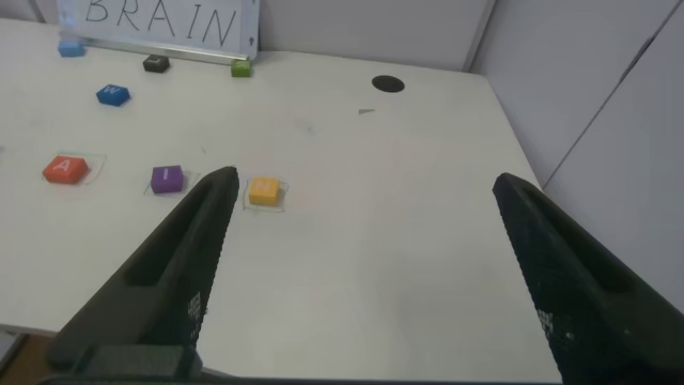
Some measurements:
[request] What's the distance to the spot at column 220, row 299 from the camera position, in mm?
[reply] around 318 millimetres
[request] what is distance of the spot at column 152, row 163 to the camera
Measure in mm.
[reply] around 428 millimetres
[request] Now determine: the spot at column 368, row 333 or the spot at column 260, row 160, which is farther from the camera?
[reply] the spot at column 260, row 160
[request] the depth at the spot at column 47, row 96, in mm?
[reply] around 499 millimetres
[request] Is the spot at column 171, row 31 or is the spot at column 331, row 181 the farther one from the camera?
[reply] the spot at column 171, row 31
[request] Please compute the straight-line distance between the spot at column 171, row 31 and the spot at column 331, row 181. Measure in mm.
[reply] around 422 millimetres
